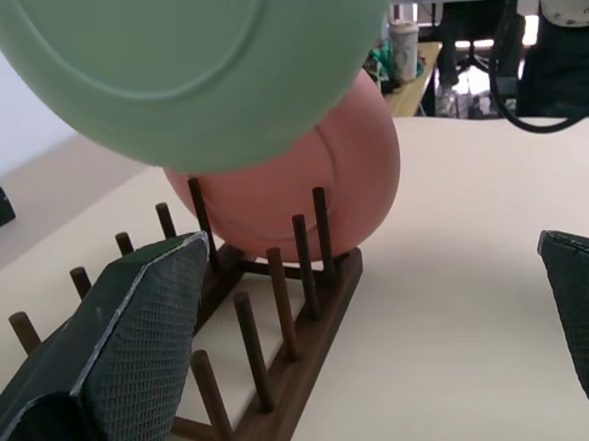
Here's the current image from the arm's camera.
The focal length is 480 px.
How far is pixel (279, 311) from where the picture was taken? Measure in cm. 29.1 cm
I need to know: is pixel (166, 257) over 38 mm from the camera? yes
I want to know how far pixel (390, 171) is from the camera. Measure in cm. 30.9 cm
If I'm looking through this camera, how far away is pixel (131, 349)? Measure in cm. 6.9 cm
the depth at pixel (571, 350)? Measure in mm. 89 mm
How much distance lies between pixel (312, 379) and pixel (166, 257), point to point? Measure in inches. 8.9 in
